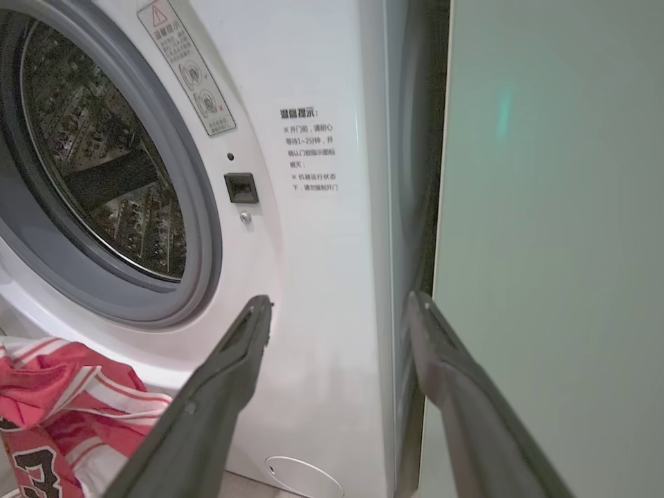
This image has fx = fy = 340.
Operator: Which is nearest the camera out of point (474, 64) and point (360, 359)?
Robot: point (474, 64)
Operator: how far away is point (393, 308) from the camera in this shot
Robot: 25.3 centimetres
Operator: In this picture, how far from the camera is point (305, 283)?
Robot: 25.1 centimetres
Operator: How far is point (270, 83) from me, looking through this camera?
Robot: 18.1 centimetres
